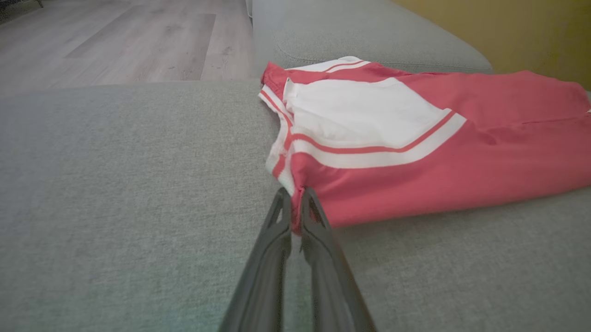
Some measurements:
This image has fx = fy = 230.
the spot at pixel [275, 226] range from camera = 8.1 centimeters.
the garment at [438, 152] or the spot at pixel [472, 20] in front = The garment at [438, 152].
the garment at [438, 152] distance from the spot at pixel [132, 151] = 22.1 centimeters.
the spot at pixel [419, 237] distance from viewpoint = 12.7 centimeters.
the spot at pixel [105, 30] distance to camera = 138.9 centimeters.
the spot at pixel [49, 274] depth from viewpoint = 10.2 centimeters.
